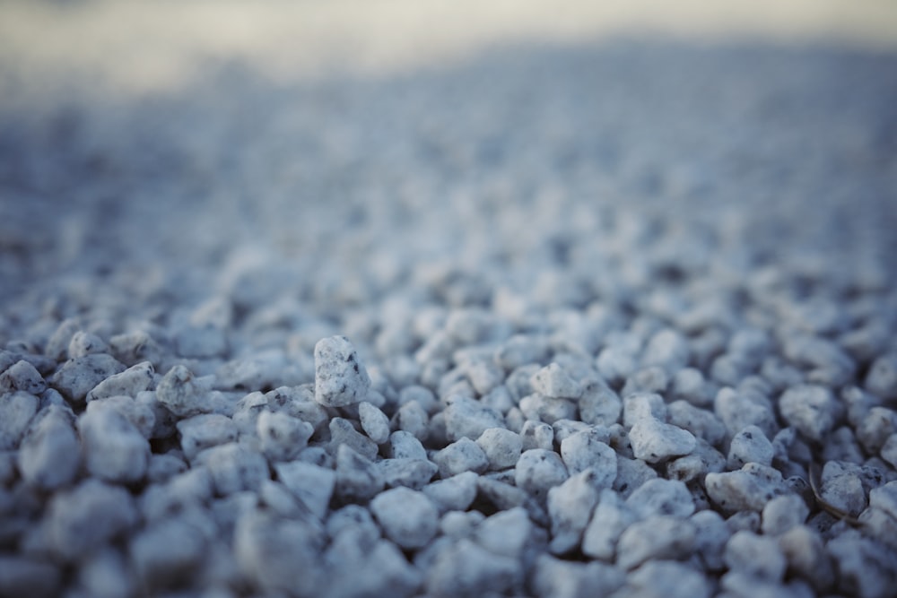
Operator: gripper aperture needed for the white pebble at (113, 446)? Round it.
Robot: 1 centimetre
